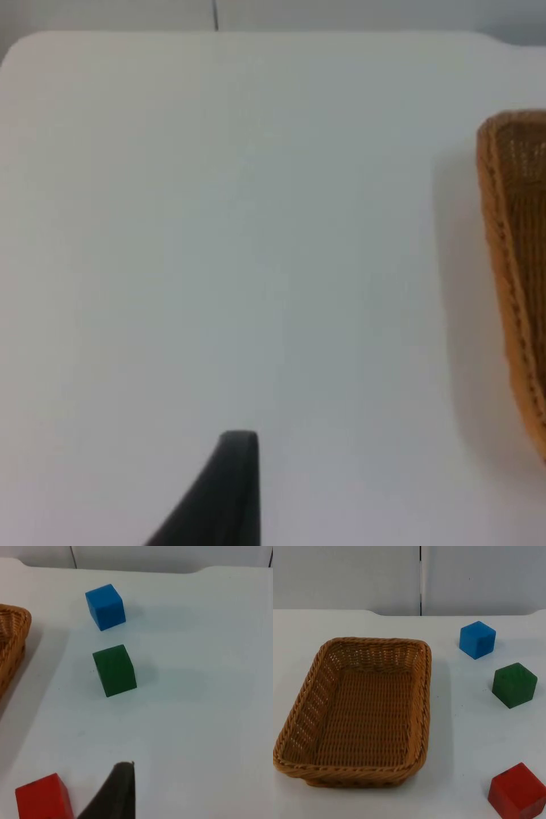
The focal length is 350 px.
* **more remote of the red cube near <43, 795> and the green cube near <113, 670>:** the green cube
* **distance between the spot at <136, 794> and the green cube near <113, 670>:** 17 cm
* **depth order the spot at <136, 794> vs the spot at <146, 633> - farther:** the spot at <146, 633>
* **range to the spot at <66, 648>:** 59 cm
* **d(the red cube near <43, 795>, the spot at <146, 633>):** 32 cm
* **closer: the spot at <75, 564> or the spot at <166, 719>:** the spot at <166, 719>
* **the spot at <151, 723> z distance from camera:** 48 cm
